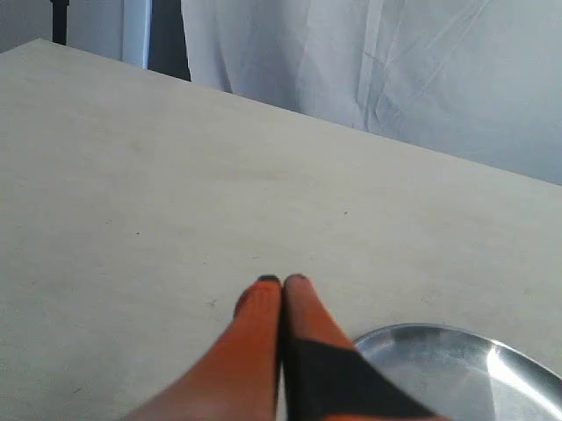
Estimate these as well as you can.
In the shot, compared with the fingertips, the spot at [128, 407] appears lower.
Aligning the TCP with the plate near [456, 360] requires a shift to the right.
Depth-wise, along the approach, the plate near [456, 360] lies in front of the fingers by 15.8 centimeters.
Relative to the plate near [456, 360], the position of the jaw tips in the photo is higher.
